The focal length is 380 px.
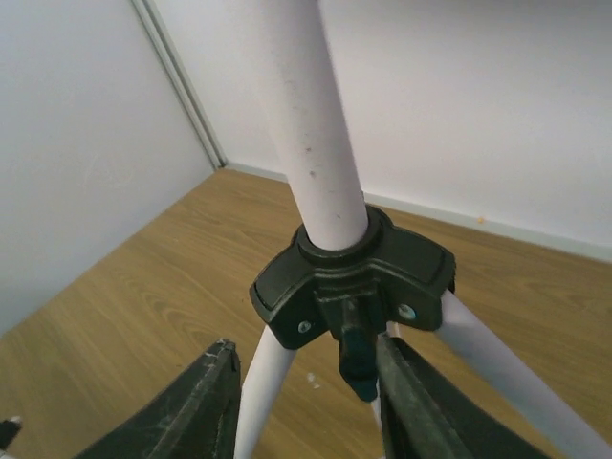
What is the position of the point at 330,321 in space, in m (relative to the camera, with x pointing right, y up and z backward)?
(0.007, -0.027, -0.113)

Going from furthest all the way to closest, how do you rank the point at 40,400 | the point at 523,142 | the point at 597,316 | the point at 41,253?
the point at 41,253 → the point at 40,400 → the point at 523,142 → the point at 597,316

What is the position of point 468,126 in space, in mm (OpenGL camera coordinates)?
(177, 115, -411)

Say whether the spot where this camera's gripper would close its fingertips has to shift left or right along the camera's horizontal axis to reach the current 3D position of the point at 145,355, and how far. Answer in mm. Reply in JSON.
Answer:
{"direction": "left", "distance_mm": 196}

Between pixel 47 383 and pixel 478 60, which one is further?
pixel 47 383

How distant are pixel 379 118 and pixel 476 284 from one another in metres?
0.237

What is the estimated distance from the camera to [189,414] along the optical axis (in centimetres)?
6.2

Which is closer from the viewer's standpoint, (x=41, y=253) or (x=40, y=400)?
(x=40, y=400)

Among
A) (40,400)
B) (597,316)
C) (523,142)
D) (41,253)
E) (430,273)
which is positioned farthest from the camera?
(41,253)

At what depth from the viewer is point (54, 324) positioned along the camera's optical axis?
539 mm

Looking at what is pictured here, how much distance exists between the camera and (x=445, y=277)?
0.341 feet

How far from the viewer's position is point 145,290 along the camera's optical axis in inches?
21.33

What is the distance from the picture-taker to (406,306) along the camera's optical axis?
110 millimetres

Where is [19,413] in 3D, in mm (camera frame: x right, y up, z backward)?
(-337, -214, -434)

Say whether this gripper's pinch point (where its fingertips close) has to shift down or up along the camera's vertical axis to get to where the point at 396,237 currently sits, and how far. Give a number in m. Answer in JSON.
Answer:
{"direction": "up", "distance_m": 0.031}

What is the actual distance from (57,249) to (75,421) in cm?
33.0

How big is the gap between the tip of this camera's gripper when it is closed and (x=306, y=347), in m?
0.314

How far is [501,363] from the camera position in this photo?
11.1 cm

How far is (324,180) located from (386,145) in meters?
0.433

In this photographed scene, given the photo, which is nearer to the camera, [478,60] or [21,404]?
[478,60]

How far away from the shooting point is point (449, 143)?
44.0 centimetres

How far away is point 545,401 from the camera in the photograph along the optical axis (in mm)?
115

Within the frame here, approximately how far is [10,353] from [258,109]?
517mm

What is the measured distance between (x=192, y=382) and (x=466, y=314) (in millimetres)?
78

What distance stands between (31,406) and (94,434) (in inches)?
4.51

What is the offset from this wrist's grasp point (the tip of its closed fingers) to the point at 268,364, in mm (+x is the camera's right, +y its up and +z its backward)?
(-14, -13, -31)

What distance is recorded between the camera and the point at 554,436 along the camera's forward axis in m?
0.118
